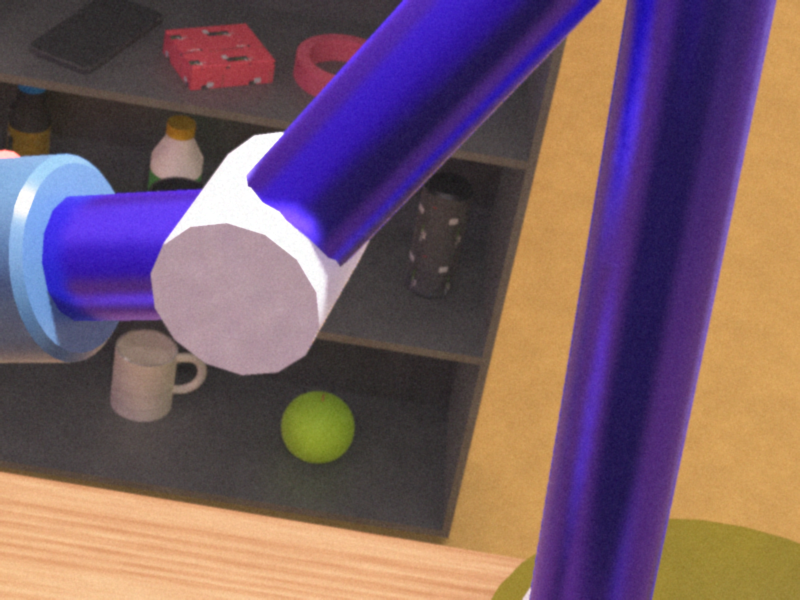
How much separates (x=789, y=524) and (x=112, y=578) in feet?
5.066

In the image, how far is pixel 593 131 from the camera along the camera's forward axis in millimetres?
3108

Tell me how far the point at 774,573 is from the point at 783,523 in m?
1.389

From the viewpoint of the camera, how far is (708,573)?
1.063 meters

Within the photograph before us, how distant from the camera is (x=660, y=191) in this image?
605 mm

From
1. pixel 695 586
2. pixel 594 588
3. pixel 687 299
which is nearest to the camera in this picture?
pixel 687 299

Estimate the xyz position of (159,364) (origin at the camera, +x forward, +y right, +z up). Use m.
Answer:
(2.334, -0.270, -0.072)

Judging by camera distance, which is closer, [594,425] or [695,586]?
[594,425]

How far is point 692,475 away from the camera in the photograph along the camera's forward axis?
8.112 ft

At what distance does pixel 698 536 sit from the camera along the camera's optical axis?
42.28 inches

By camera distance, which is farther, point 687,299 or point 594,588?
point 594,588

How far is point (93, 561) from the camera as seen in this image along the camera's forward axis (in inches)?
39.98

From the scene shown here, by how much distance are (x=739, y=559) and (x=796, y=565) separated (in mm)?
29

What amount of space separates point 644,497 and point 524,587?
36.0 cm

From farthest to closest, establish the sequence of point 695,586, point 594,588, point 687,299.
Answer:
point 695,586 > point 594,588 > point 687,299

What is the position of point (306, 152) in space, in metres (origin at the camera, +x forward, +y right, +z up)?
(0.613, -0.028, 0.044)

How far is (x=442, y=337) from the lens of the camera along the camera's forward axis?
2184 mm

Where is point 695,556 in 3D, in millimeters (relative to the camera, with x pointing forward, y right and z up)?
(1067, 152, -132)

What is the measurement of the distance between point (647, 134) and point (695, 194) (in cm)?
2.4

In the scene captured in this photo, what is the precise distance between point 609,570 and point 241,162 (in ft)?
0.595

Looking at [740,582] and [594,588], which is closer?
[594,588]

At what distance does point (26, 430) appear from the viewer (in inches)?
91.63

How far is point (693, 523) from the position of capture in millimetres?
1077
